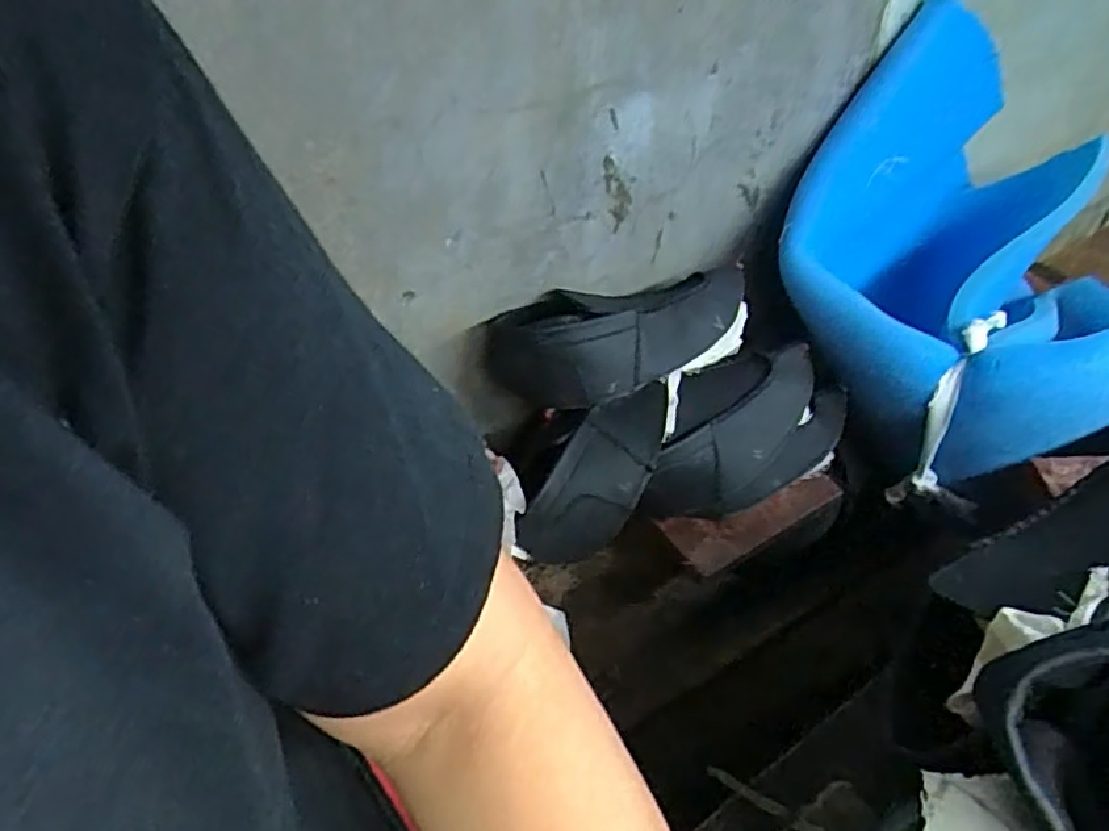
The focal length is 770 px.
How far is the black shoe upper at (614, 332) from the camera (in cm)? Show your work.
Opposite edges: (483, 356), (735, 321)
Real size ≈ 25.8 cm
Apparent size = sqrt((735 - 483)^2 + (356 - 321)^2) = 254 px
Distance = focal length * real size / apparent size = 770 * 25.8 / 254 = 78.2 cm
